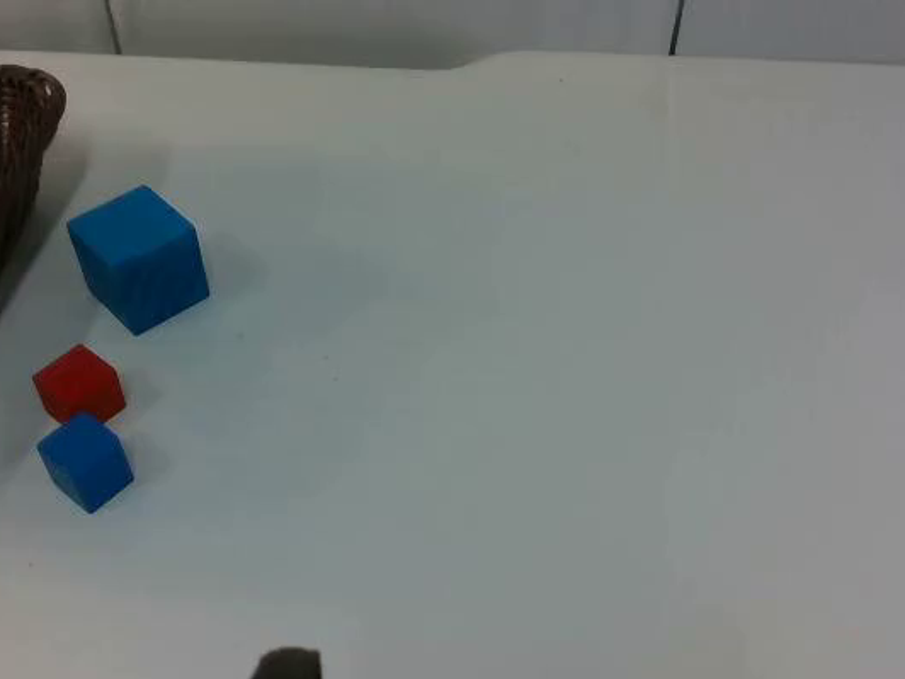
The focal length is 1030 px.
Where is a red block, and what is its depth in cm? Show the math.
Location: (79, 385)
Edges: (47, 413), (115, 368)
Span in the image = √((115 − 47)² + (413 − 368)²) = 82 px
True span ≈ 4.1 cm
Distance from the camera = focal length × true span ÷ span in the image = 1030 × 4.1 ÷ 82 = 51.5 cm
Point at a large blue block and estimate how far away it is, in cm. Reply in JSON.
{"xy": [138, 257], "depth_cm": 53.0}
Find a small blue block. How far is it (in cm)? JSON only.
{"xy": [85, 462], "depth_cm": 47.3}
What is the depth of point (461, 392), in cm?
52.8
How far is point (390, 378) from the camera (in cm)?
53.7
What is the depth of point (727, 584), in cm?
44.7
